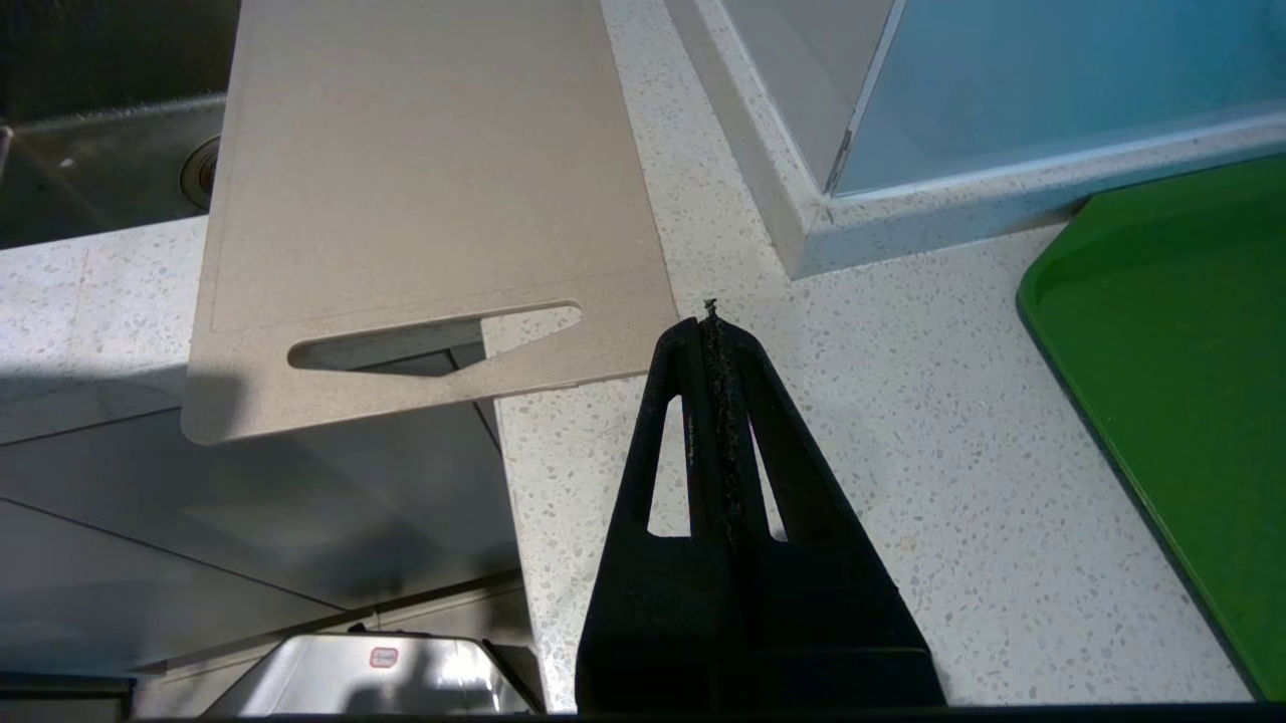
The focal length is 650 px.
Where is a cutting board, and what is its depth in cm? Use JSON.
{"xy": [422, 171], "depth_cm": 39.7}
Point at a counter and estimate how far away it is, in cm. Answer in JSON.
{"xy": [903, 422], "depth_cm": 33.1}
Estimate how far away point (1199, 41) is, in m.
0.30
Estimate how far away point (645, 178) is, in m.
0.40
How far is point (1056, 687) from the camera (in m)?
0.27
